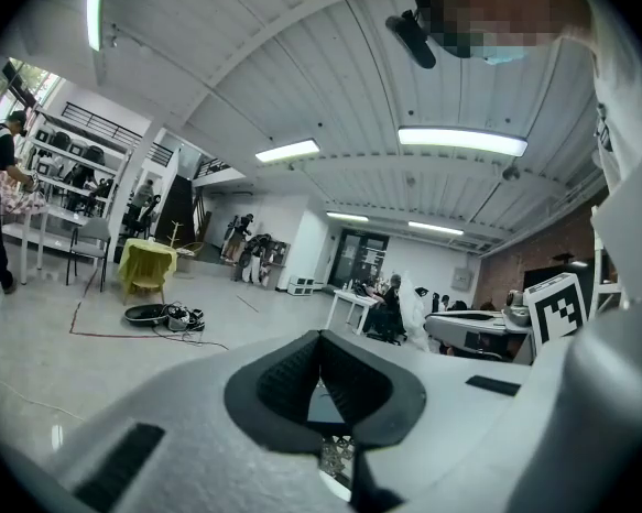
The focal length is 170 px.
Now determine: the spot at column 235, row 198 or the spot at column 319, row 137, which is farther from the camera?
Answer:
the spot at column 235, row 198
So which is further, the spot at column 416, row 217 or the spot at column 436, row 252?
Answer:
the spot at column 436, row 252
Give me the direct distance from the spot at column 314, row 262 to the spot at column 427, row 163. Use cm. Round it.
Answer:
405 centimeters
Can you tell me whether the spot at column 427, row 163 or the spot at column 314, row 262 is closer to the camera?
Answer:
the spot at column 427, row 163
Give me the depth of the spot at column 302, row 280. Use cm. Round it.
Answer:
464 centimeters
